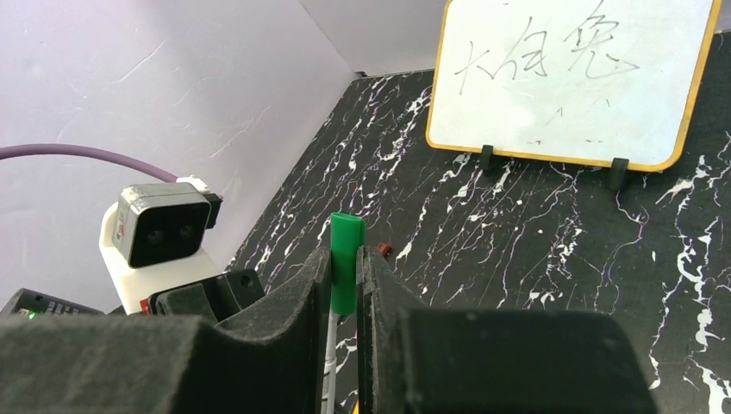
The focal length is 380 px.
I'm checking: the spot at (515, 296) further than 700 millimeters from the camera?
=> No.
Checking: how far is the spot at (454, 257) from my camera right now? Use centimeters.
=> 44.9
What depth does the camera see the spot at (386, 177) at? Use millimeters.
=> 606
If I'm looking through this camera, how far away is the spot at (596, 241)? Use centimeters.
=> 36.6
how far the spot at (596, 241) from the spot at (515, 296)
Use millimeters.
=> 94
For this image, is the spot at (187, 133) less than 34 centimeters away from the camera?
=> No.
